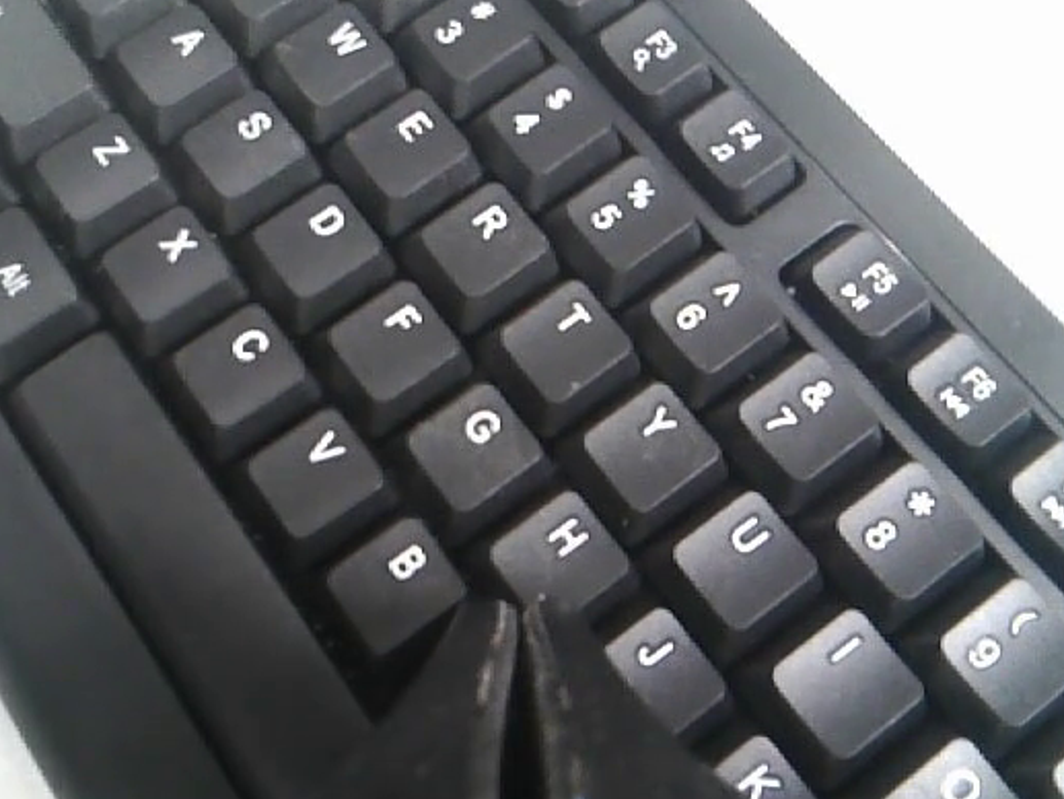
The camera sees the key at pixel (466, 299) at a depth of 14.0 centimetres.
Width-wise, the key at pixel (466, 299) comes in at 1.8 centimetres.
